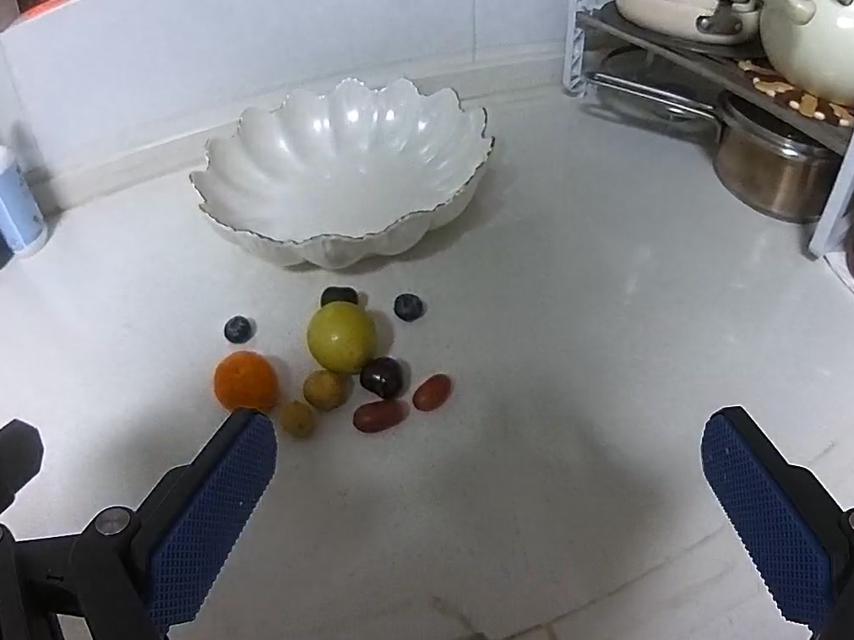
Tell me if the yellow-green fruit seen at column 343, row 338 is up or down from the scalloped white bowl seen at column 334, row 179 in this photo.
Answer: down
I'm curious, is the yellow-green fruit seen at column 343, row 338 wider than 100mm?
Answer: nope
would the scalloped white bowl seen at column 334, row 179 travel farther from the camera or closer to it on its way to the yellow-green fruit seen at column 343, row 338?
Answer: closer
